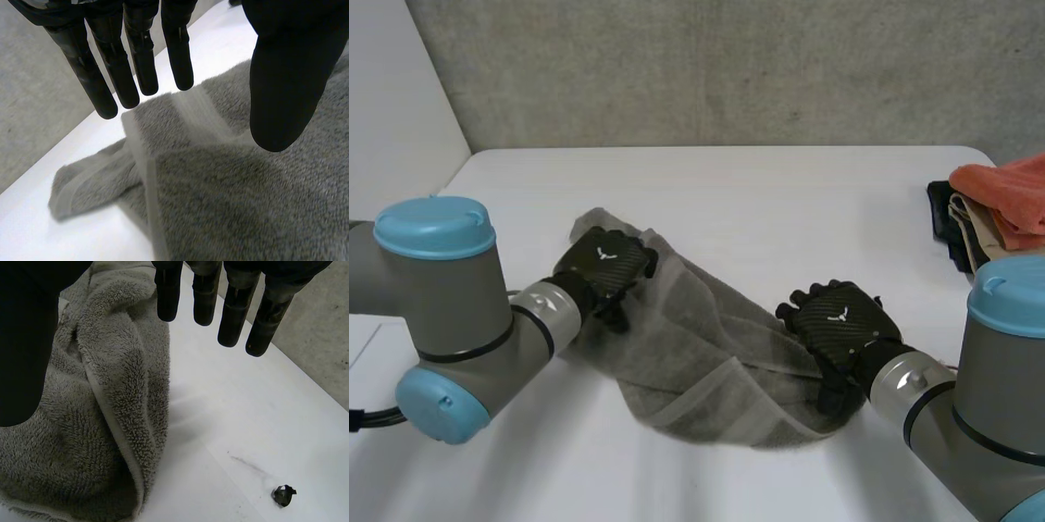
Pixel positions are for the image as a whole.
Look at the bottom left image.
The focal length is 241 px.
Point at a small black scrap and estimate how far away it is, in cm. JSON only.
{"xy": [283, 493], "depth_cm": 22.5}
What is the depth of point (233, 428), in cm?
27.2
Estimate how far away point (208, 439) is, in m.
0.24
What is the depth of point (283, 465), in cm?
27.3
